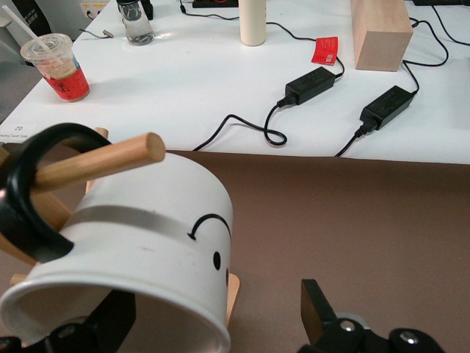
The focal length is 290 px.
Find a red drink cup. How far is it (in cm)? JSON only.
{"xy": [63, 70], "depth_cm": 59.5}
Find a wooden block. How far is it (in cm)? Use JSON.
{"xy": [380, 33], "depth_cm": 60.4}
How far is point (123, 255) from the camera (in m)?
0.11
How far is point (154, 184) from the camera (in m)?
0.14
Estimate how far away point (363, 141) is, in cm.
54.2
